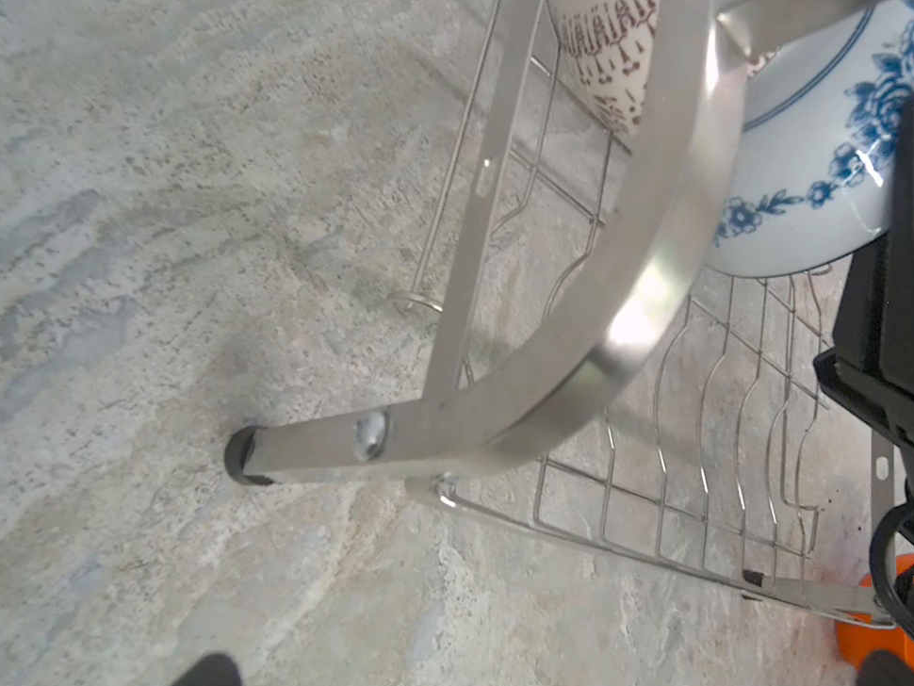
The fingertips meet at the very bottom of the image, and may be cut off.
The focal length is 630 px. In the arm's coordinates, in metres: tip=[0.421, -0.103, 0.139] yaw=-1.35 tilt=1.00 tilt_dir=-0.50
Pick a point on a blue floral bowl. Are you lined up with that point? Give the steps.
Blue floral bowl: pixel (824, 102)
Spot straight below the gripper: (238, 581)
Error right in the picture ≈ 0.093 m
Error up in the picture ≈ 0.122 m
Picture right, in the arm's axes = (cos(yaw), sin(yaw)) = (cos(-1.35), sin(-1.35)) = (0.219, -0.976)
Picture up, in the arm's axes = (-sin(yaw), cos(yaw)) = (0.976, 0.219)
Move = error right * picture right + error up * picture up = 0.093 * (0.219, -0.976) + 0.122 * (0.976, 0.219) = (0.139, -0.064) m
Target = tip + move = (0.421, -0.103) + (0.139, -0.064) = (0.560, -0.167) m
Distance to move = sqrt(0.139^2 + (-0.064)^2) = 0.153 m
Lined up (within 0.02 m)? 0.153 >= 0.02, so no
